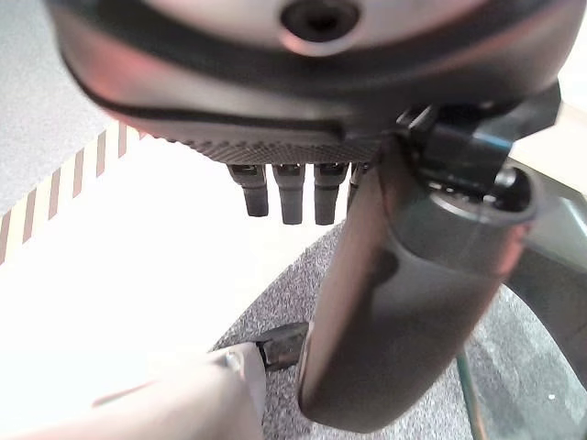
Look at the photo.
I'd like the distance from the camera to the spot at 343,170.
a) 34.9 centimetres
b) 12.3 centimetres
c) 17.4 centimetres
d) 24.6 centimetres
Answer: b
I'd like the distance from the camera to the spot at 311,410.
a) 5.6 centimetres
b) 8.3 centimetres
c) 18.5 centimetres
d) 12.4 centimetres
Answer: b
I'd like the distance from the camera to the spot at 69,145.
a) 26.5 centimetres
b) 57.7 centimetres
Answer: b
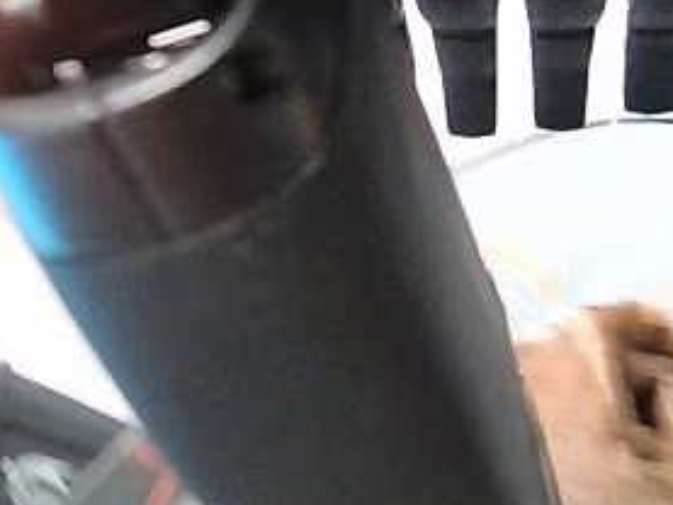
I'd like the distance from the camera to the spot at 202,396.
a) 12.2 centimetres
b) 7.0 centimetres
Answer: b
I'd like the distance from the camera to the spot at 414,163.
a) 4.5 centimetres
b) 6.4 centimetres
c) 3.2 centimetres
d) 9.0 centimetres
Answer: b
I'd like the distance from the camera to the spot at 433,309.
a) 1.4 centimetres
b) 2.4 centimetres
c) 4.1 centimetres
d) 6.9 centimetres
Answer: d
